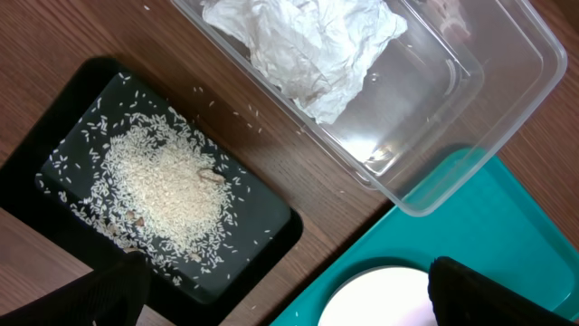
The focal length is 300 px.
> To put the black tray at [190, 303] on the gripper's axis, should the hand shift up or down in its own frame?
To aim directly at the black tray at [190, 303], the end effector must shift, in its own frame, down.
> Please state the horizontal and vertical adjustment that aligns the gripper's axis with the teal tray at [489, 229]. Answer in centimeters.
Aligning the claw with the teal tray at [489, 229] in gripper coordinates takes 25.8 centimeters to the right and 17.0 centimeters down.
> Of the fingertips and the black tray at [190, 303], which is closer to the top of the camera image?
The fingertips are closer to the top edge than the black tray at [190, 303].
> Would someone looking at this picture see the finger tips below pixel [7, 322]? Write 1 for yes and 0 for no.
0.
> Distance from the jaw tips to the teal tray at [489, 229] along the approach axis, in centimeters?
The forward offset of the teal tray at [489, 229] from the gripper's fingertips along the tool axis is 23.1 centimeters.
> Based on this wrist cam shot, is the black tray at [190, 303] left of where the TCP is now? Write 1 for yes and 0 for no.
1
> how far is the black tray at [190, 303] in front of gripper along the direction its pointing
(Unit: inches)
The forward distance from the fingertips along the approach axis to the black tray at [190, 303] is 7.0 inches.
